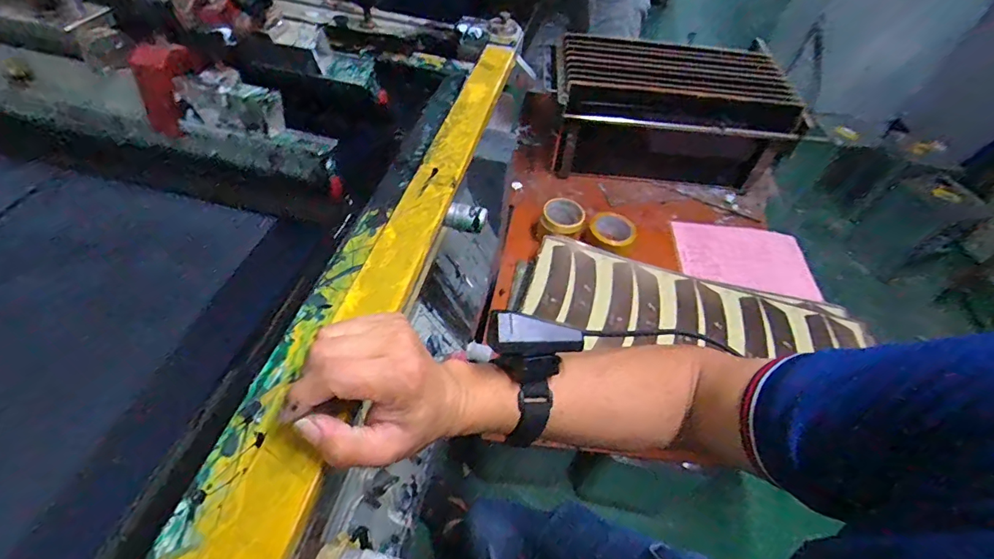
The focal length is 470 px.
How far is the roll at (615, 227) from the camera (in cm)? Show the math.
Edges: (588, 229), (636, 229)
Actual size ≈ 10.2 cm
Size in the image = 636 − 588 = 48 px
Depth = focal length × actual size ÷ size in the image = 470 × 10.2 ÷ 48 = 99.9 cm
